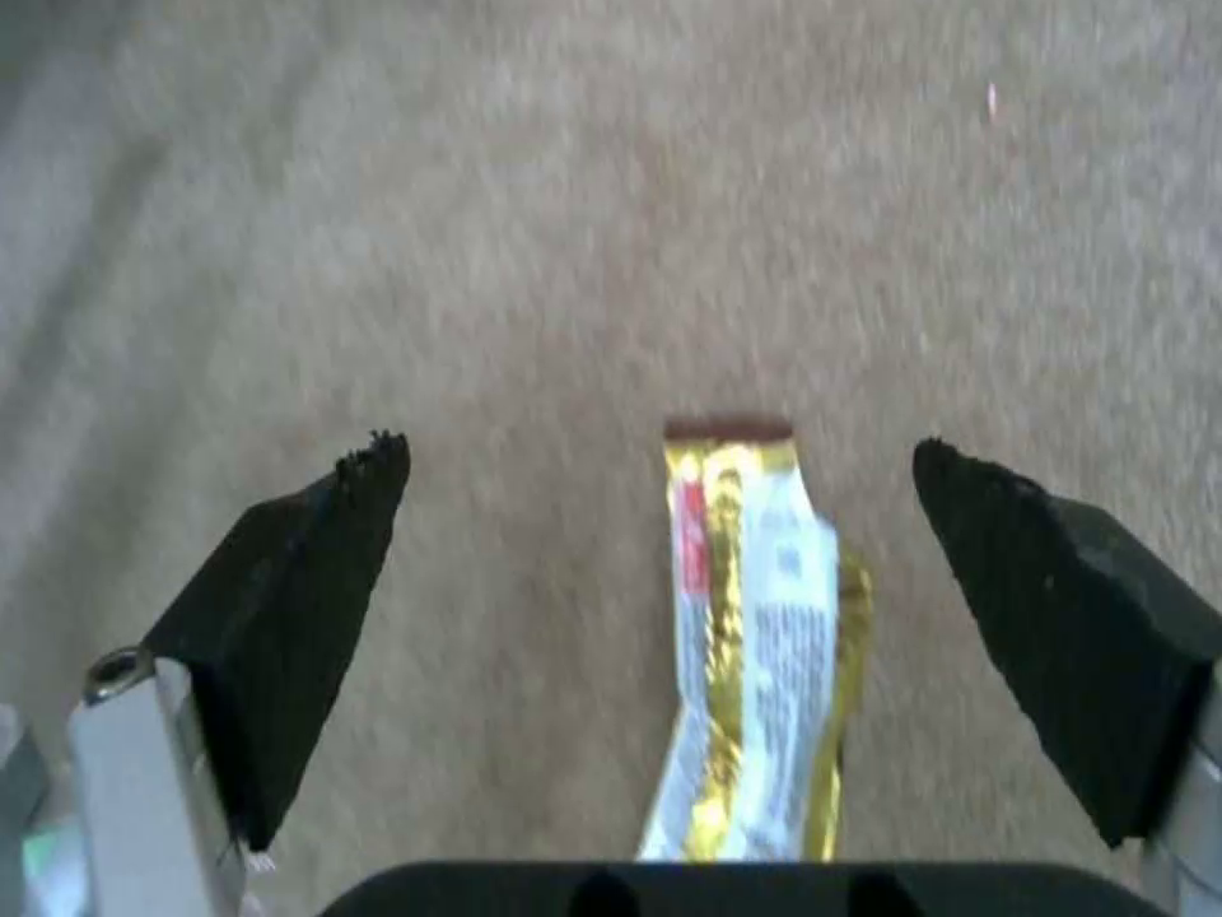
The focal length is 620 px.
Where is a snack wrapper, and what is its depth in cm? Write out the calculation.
Location: (759, 637)
Opposite edges: (675, 636), (861, 648)
Apparent size = sqrt((861 - 675)**2 + (648 - 636)**2) = 186 px
Physical size ~ 7.3 cm
Distance from the camera = focal length * physical size / apparent size = 620 * 7.3 / 186 = 24.3 cm
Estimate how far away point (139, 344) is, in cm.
40.4
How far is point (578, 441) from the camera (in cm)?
30.4
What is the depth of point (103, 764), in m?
0.061
